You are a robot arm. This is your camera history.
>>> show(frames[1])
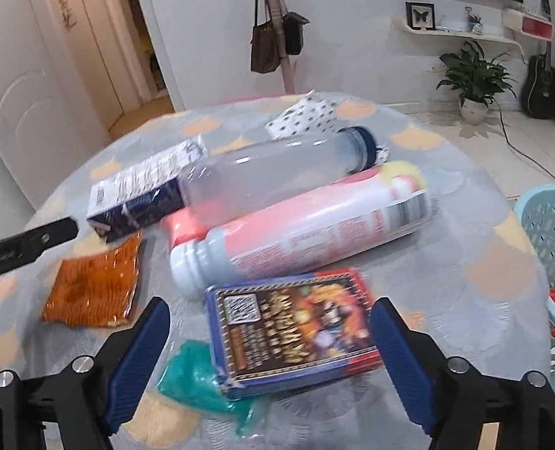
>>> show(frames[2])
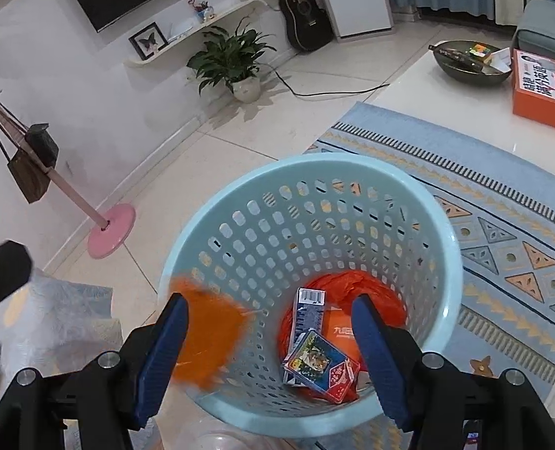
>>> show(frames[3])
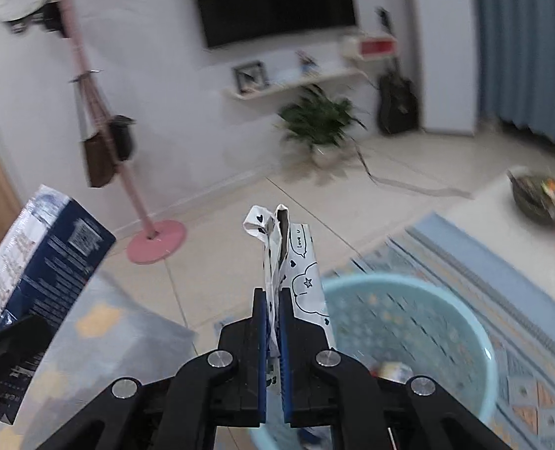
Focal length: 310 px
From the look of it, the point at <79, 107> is 127 cm from the camera.
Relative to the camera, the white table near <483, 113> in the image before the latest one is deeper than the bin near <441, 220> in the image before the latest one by 38 cm.
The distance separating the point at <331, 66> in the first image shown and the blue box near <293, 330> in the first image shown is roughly 177 cm.
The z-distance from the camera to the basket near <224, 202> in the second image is 33 cm.
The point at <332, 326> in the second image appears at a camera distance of 39 cm.
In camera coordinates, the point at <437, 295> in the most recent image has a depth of 31 cm.
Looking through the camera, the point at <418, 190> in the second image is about 24 cm away.
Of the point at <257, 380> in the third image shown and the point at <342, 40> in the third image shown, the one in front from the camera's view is the point at <257, 380> in the third image shown.
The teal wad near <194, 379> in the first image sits 14 cm from the camera.
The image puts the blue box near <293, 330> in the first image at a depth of 14 cm.
